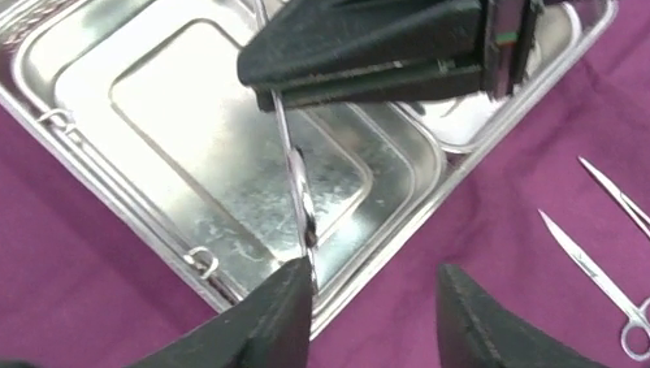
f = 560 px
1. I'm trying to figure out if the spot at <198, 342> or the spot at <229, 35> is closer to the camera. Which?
the spot at <198, 342>
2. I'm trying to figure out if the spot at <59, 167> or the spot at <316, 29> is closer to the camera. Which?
the spot at <316, 29>
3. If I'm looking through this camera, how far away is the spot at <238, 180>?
38.5 cm
